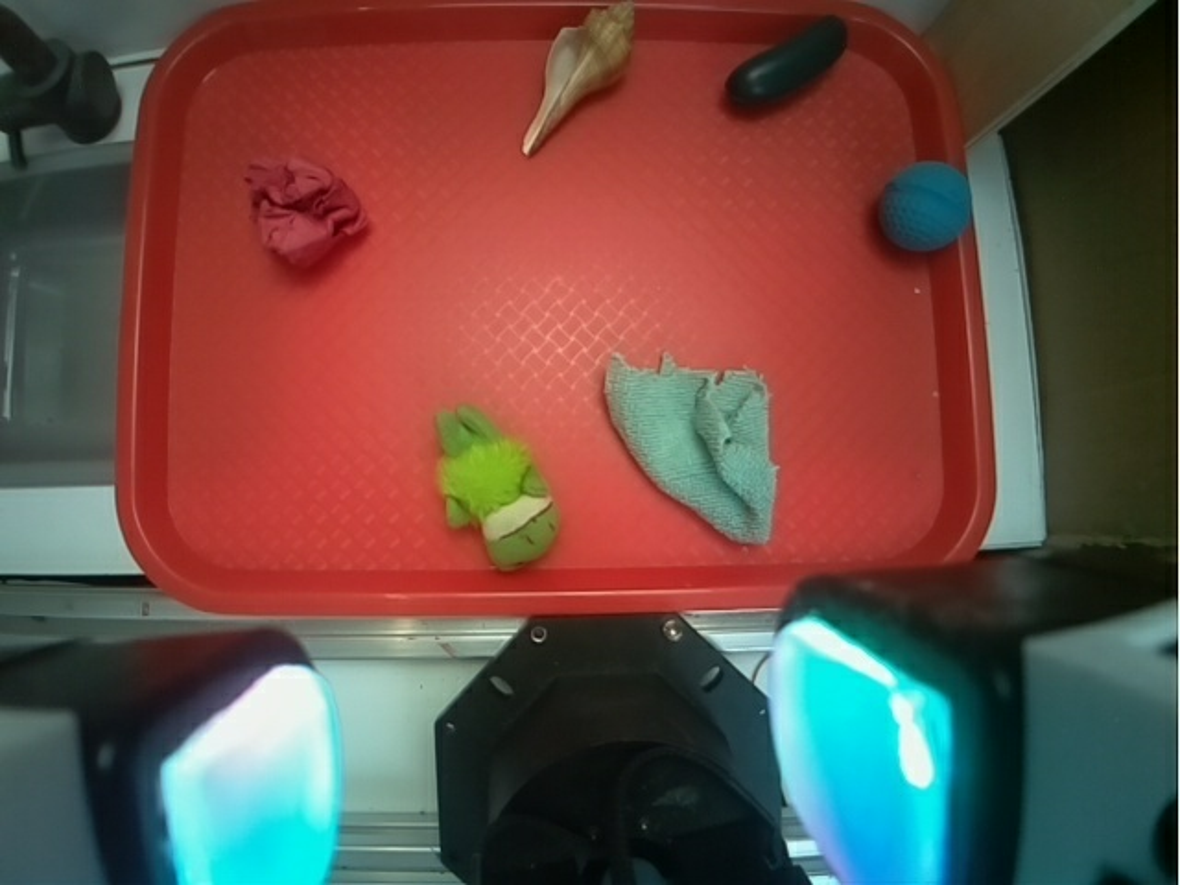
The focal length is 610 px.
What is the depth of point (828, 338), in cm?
29.5
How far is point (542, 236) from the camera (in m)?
0.294
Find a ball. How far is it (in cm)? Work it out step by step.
Position in the image: (922, 205)
Opposite edges: (880, 206), (970, 206)
Size in the image = 970 - 880 = 90 px
True size: about 4.0 cm
Distance from the camera = focal length * true size / size in the image = 610 * 4.0 / 90 = 27.1 cm
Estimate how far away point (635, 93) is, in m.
0.300
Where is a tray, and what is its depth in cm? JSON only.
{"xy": [463, 297], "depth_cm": 29.1}
